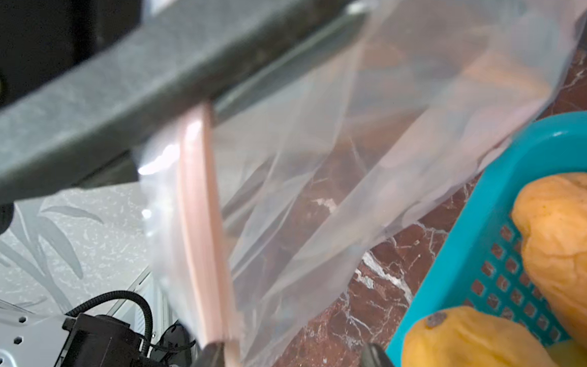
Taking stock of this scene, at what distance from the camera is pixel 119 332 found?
362 millimetres

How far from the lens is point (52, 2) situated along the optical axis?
0.209 feet

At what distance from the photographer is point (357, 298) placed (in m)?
0.336

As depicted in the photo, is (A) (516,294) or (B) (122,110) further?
(A) (516,294)

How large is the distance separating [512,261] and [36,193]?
0.698 ft

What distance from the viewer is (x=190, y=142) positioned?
53mm

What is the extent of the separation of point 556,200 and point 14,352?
41.9 centimetres

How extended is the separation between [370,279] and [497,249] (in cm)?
16.2

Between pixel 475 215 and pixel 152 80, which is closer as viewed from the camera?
pixel 152 80

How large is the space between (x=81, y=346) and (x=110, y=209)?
1.116 ft

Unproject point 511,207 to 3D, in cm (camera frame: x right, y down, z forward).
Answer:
(11.5, 1.1, 18.5)

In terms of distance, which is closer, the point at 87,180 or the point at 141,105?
the point at 141,105

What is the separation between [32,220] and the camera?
597 millimetres

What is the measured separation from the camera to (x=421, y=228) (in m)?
0.329

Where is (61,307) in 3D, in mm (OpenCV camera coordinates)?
(-454, 224, 675)

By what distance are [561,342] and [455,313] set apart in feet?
0.295

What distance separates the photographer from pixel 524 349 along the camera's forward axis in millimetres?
130

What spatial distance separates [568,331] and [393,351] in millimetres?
81

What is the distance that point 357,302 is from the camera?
1.089ft

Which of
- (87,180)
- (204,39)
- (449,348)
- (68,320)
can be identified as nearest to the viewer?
(204,39)

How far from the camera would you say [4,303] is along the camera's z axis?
0.331m

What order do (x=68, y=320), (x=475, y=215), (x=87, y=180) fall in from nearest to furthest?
(x=87, y=180), (x=475, y=215), (x=68, y=320)

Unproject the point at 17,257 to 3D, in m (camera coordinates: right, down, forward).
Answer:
(-0.496, 0.123, 0.612)
